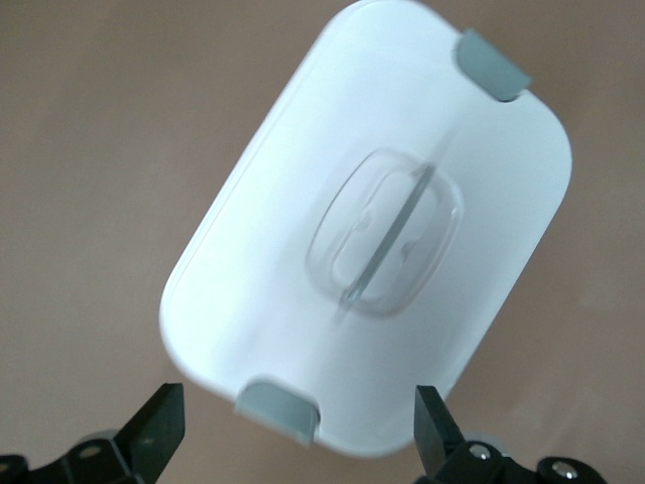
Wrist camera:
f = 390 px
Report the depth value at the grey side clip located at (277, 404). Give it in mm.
294
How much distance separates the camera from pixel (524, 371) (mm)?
344
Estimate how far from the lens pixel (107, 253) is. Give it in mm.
297
